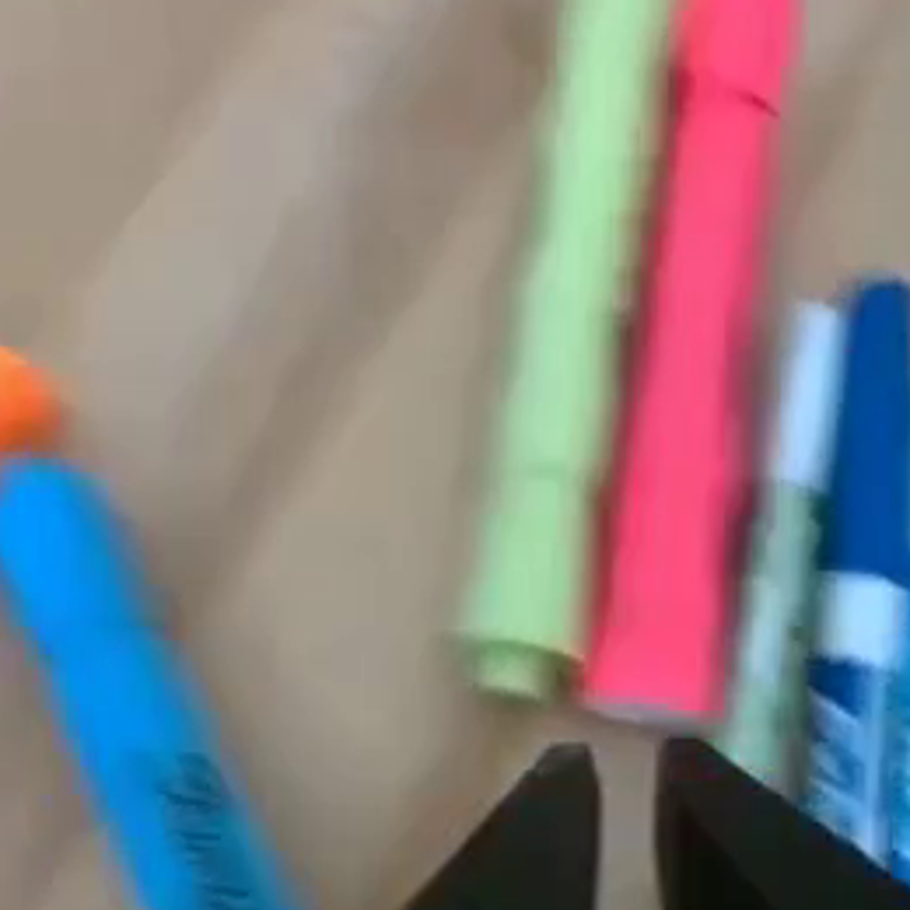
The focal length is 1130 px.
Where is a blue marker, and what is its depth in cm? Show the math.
Location: (169, 806)
Endpoints: (82, 764), (199, 709)
Apparent span = √((199 − 82)² + (764 − 709)²) = 129 px
Physical span ≈ 1.6 cm
Distance = focal length × physical span / apparent span = 1130 × 1.6 / 129 = 14.0 cm
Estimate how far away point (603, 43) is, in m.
0.17
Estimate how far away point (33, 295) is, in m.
0.18
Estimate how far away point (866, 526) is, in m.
0.15
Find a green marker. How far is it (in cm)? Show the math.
Location: (551, 442)
Endpoints: (518, 314), (622, 329)
Apparent span = √((622 − 518)² + (329 − 314)²) = 105 px
Physical span ≈ 1.5 cm
Distance = focal length × physical span / apparent span = 1130 × 1.5 / 105 = 16.1 cm
